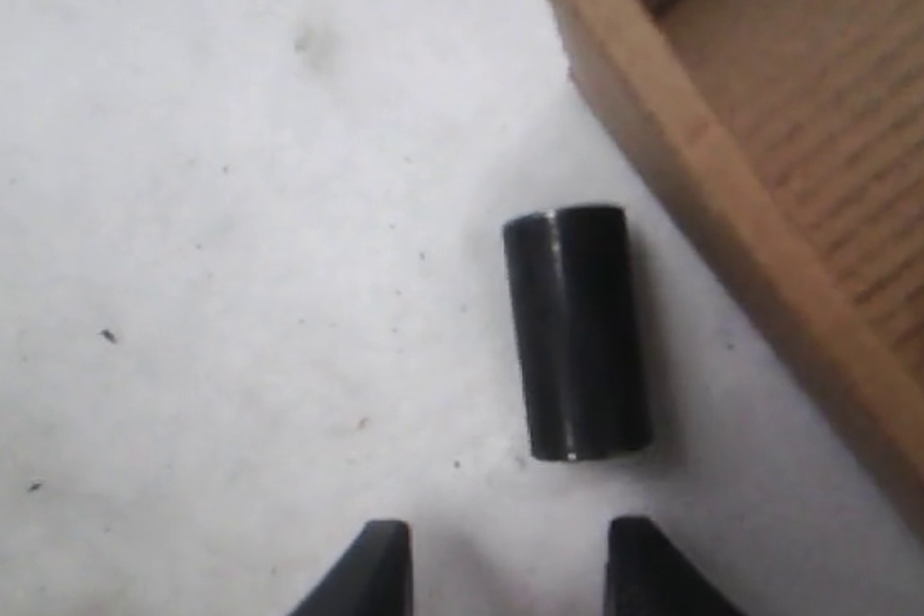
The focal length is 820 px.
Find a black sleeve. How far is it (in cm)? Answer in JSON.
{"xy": [576, 335], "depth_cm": 11.0}
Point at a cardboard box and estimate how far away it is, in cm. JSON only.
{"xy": [718, 196], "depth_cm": 8.3}
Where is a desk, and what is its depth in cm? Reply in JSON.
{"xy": [210, 235], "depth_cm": 12.8}
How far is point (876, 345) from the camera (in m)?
0.083
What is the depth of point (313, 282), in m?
0.127
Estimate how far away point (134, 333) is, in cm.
12.9
